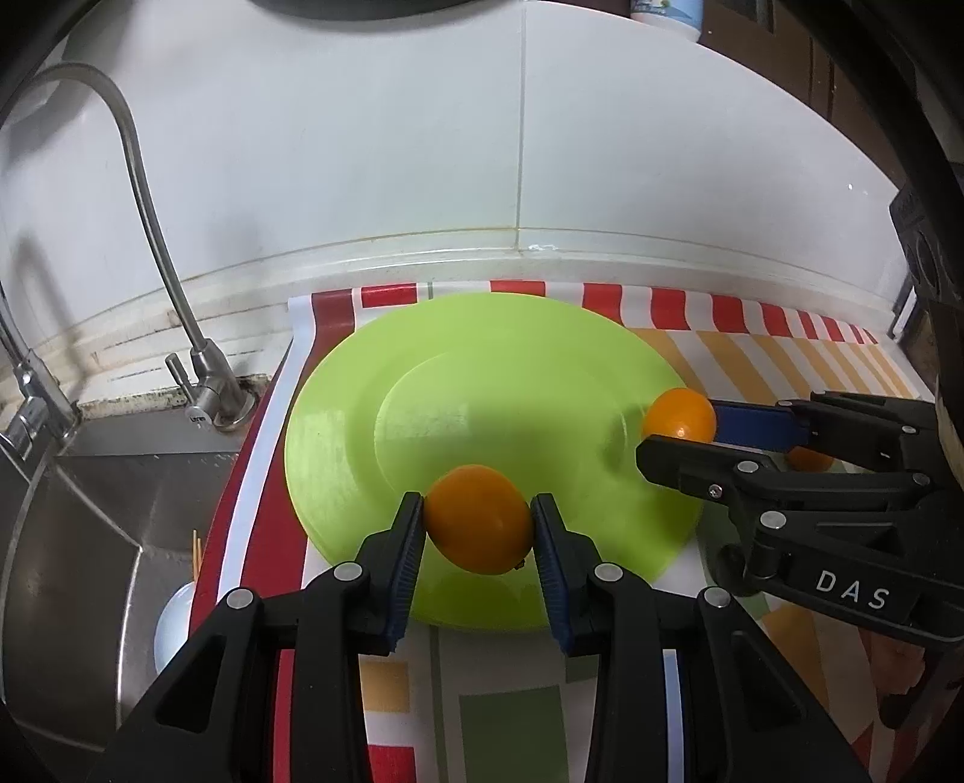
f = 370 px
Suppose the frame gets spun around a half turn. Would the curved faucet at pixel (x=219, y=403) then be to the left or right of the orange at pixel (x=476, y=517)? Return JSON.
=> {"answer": "right"}
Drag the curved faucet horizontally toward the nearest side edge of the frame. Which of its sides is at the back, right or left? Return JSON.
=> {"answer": "right"}
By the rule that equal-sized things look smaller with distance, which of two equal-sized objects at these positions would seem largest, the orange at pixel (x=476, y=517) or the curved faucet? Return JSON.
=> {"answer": "the orange"}
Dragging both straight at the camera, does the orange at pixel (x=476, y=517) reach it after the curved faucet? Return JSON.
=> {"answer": "no"}
